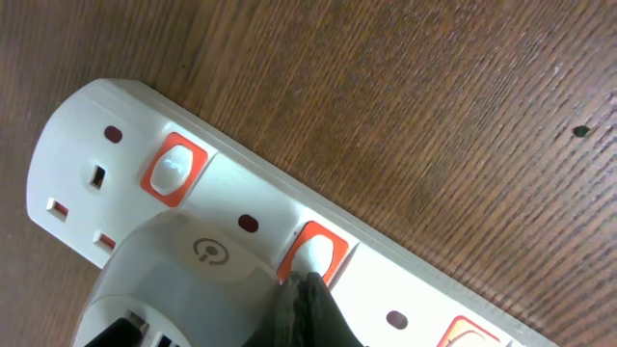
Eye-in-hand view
Q: What's the distance from my viewpoint to the rounded white charger plug near [184, 280]? In inches, please. Round it. Answer in JSON.
A: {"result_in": 3}
Q: How far off is the point at [425, 214] from whoever took this picture? In inches, please. Round it. Answer in JSON.
A: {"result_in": 4}
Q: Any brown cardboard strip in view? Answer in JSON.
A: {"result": false}
